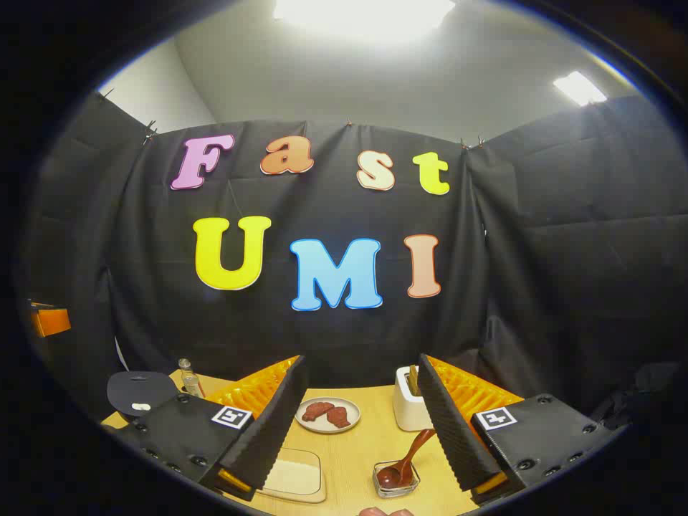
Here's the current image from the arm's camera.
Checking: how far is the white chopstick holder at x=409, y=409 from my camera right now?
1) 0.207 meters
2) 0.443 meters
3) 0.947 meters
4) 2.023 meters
2) 0.443 meters

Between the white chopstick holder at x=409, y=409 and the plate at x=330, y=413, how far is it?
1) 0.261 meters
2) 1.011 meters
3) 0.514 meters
1) 0.261 meters

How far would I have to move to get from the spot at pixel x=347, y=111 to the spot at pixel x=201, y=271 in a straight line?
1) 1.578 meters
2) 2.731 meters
1) 1.578 meters

